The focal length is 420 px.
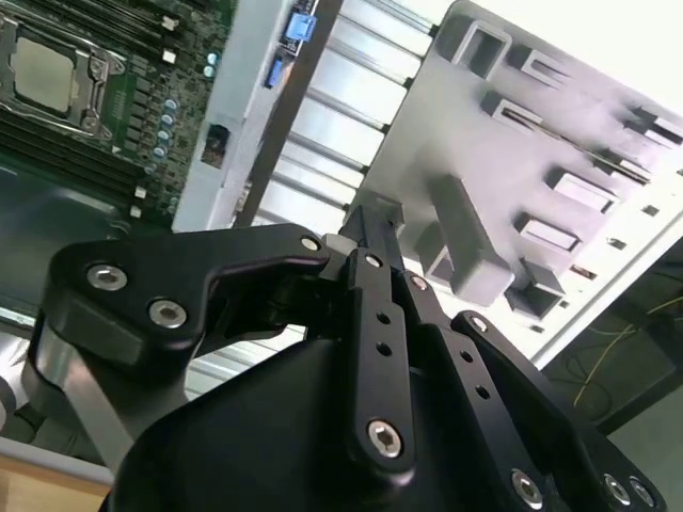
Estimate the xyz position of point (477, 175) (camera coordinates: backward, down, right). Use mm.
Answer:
(-359, -66, 117)

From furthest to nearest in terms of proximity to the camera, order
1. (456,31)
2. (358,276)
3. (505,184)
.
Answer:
(505,184), (456,31), (358,276)

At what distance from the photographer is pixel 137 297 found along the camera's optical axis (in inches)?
2.89

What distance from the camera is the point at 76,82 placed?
1.025 feet

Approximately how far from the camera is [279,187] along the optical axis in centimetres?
37.9

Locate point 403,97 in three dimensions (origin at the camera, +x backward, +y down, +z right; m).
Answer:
(-0.334, -0.123, 0.051)

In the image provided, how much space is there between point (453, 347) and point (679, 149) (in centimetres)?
37.6

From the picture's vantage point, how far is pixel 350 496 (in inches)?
2.42

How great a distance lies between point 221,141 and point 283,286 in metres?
0.103

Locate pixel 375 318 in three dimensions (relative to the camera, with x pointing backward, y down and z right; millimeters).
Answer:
(-94, 15, 8)

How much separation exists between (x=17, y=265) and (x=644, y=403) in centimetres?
210.0

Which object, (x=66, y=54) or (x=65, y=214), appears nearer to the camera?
(x=66, y=54)

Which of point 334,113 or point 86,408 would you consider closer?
point 86,408

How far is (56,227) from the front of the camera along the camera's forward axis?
12.94 inches

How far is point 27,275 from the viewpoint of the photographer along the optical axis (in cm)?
27.8

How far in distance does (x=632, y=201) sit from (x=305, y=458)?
416mm

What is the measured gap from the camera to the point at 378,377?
0.077 meters

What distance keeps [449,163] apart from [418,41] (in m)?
0.099

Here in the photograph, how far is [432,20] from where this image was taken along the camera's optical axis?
0.306 metres

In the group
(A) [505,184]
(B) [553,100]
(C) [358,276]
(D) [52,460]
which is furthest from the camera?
(D) [52,460]

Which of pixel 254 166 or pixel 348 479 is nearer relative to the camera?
pixel 348 479

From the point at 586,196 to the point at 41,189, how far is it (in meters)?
0.462

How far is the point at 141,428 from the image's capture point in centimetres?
6.5
